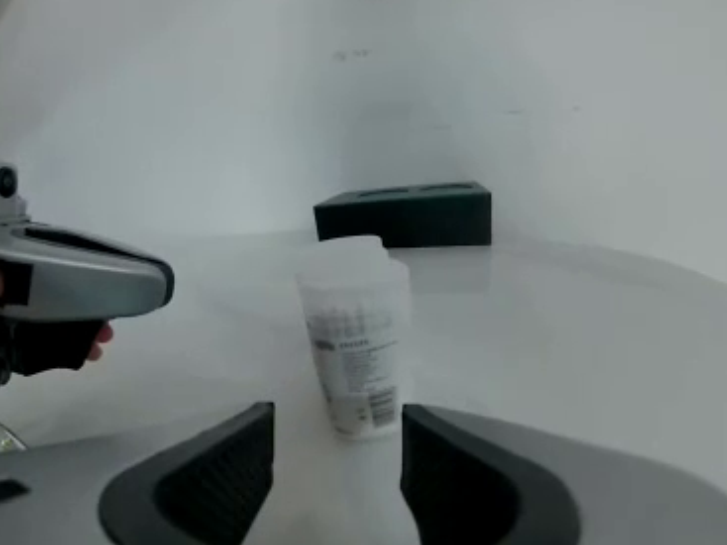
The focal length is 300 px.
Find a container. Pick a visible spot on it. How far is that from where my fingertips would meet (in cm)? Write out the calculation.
Where the fingertips would meet: at (315, 392), depth ~ 10.7 cm
Container: at (353, 335), depth ~ 10.4 cm
Ahead = object depth - fingertip depth = 10.4 - 10.7 = -0.3 cm
Right of the fingertips ~ 1.4 cm
Down from the fingertips ~ -2.3 cm
Distance = sqrt(ahead**2 + right**2 + down**2) = sqrt((-0.3)**2 + 1.4**2 + (-2.3)**2) = 2.7 cm
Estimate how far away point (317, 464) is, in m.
0.121
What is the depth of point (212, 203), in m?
0.653
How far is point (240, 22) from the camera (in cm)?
49.6
